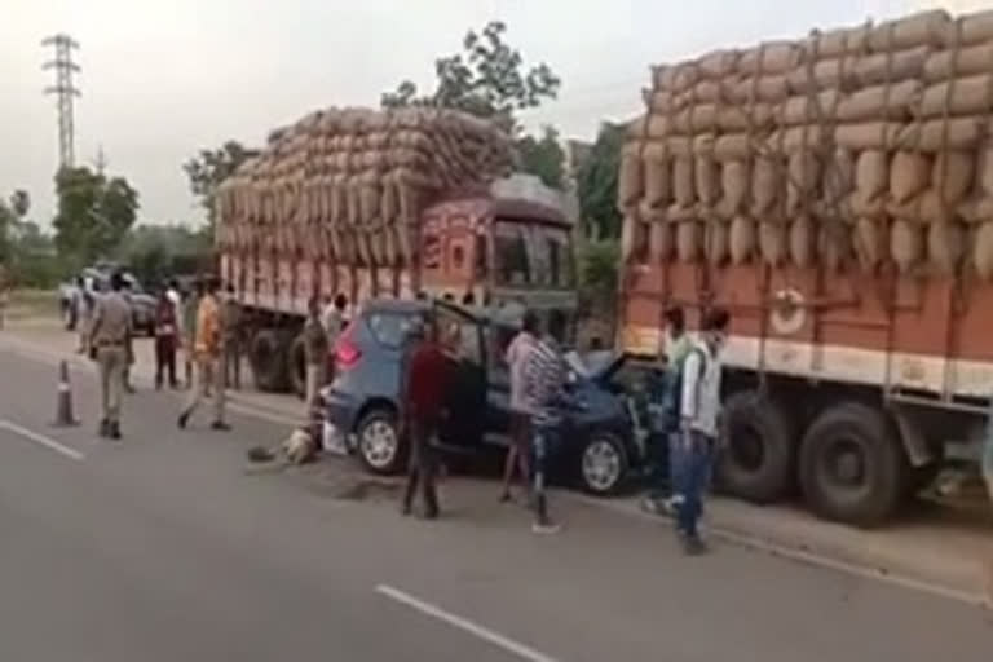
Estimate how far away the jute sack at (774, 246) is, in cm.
1338.3
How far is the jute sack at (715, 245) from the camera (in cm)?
1397.7
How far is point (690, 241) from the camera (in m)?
14.227
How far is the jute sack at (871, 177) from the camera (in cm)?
1244.5
